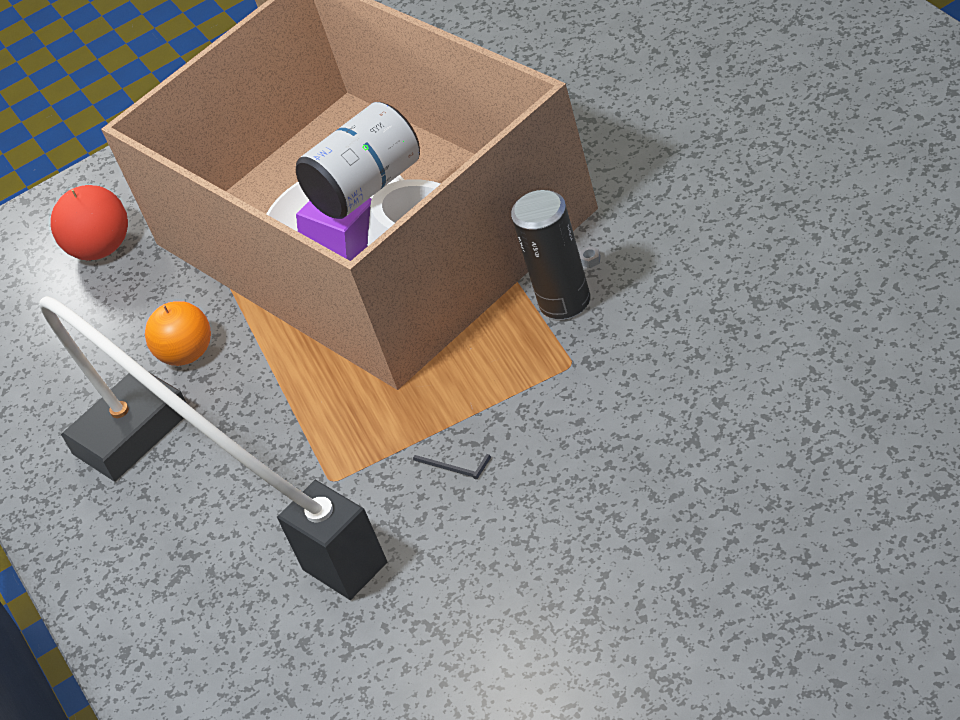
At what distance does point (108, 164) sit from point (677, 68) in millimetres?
672

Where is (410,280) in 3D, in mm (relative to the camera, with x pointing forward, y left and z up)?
(1911, 67, 76)

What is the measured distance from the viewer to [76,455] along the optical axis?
199.9cm

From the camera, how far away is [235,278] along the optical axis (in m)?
2.09

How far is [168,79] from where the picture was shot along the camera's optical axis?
211.8 cm

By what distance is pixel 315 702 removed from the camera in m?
1.73

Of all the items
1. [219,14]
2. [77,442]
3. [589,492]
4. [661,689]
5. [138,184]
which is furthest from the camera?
[219,14]

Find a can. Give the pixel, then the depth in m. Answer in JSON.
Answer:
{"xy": [357, 160], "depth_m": 1.958}

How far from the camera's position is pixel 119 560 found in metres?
1.90

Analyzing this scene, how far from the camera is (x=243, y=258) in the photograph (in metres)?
2.03

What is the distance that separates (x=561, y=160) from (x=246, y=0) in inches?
69.66

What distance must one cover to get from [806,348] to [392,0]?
0.81 metres

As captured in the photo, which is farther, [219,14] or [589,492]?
[219,14]

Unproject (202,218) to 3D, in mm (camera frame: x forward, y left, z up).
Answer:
(2042, 285, 145)

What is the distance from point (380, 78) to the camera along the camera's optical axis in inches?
87.48

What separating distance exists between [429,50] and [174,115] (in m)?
0.29

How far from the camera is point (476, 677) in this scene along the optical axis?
170.8 cm

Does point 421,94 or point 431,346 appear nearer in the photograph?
point 431,346

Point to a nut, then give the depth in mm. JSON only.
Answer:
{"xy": [592, 254], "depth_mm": 2027}
